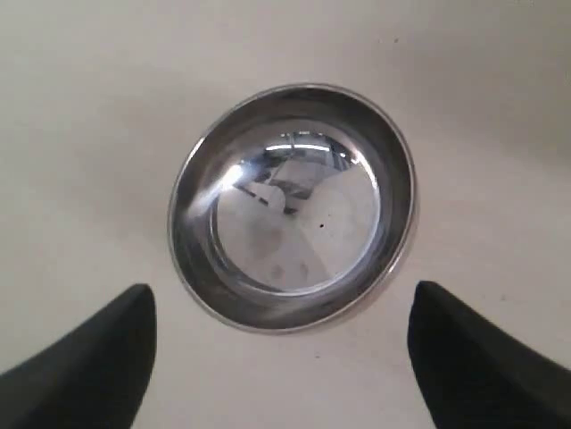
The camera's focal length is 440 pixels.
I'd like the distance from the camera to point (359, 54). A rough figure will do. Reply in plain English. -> The distance from the camera to point (359, 54) comes out to 13 inches.
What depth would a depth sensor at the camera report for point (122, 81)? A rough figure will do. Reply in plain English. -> The distance from the camera to point (122, 81) is 17 inches.
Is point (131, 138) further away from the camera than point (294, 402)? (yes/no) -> Yes.
